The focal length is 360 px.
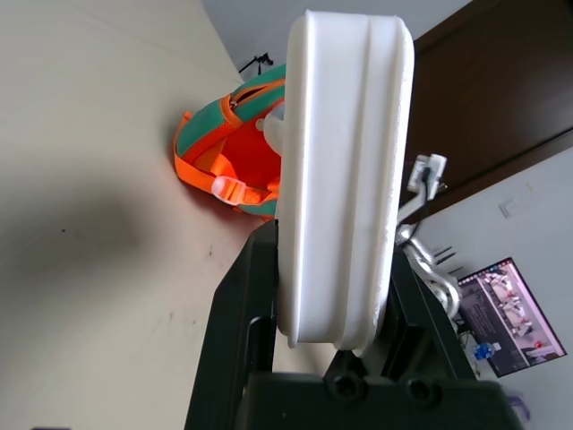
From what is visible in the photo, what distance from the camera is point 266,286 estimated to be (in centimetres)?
8.9

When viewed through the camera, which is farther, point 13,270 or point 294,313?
point 13,270

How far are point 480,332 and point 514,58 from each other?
118.3 cm

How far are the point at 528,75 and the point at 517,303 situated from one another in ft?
3.116

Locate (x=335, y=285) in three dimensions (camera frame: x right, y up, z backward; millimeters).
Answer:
(12, -17, -88)

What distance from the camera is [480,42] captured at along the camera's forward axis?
1502 mm

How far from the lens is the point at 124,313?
12.04 inches

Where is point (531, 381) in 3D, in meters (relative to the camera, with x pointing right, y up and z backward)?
(1.159, -0.781, -1.661)

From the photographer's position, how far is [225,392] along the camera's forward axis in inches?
2.53

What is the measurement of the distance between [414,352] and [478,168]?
172.0 cm

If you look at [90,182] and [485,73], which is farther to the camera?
[485,73]

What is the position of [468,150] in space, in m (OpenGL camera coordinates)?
(0.817, 0.296, -1.577)

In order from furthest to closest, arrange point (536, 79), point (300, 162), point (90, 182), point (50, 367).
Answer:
point (536, 79) → point (90, 182) → point (50, 367) → point (300, 162)

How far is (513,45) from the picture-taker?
145.7 centimetres

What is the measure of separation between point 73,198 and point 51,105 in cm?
10.1

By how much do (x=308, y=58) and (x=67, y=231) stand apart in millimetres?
297

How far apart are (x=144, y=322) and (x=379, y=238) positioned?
0.291 metres

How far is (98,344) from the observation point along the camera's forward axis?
10.82 inches

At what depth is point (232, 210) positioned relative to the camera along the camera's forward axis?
53.2 cm

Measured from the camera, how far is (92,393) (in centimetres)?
25.3

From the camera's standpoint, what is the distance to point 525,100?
1466 mm

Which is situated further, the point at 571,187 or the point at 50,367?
the point at 571,187

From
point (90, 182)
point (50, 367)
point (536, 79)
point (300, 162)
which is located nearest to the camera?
point (300, 162)
